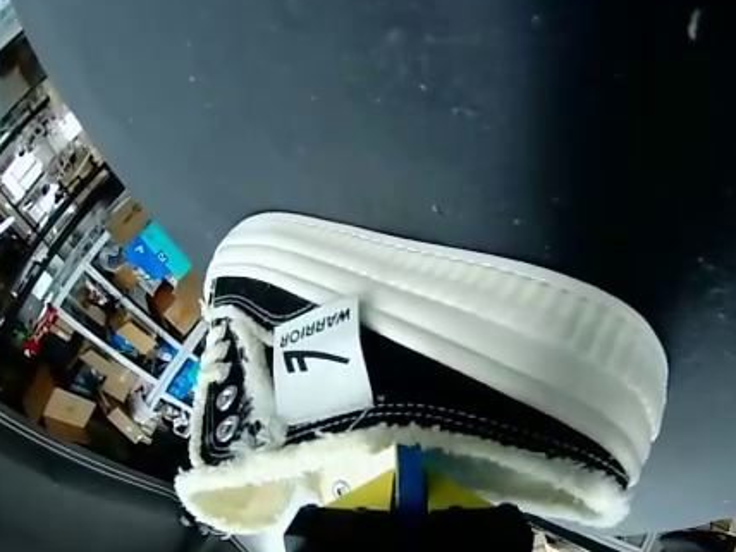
From the lens, the point at (392, 190) is about 10.6 centimeters away.
The distance from the camera to the point at (363, 399) is 9.3 centimeters.
Seen from the camera, the point at (196, 365) lies at a depth of 290.9 centimeters.
Looking at the point at (470, 506) and the point at (339, 473), what sits nearer the lens is the point at (470, 506).
The point at (367, 165) has a depth from the camera of 10.5 centimeters.
Measured from the camera, the point at (360, 456) is 8.6 centimeters away.
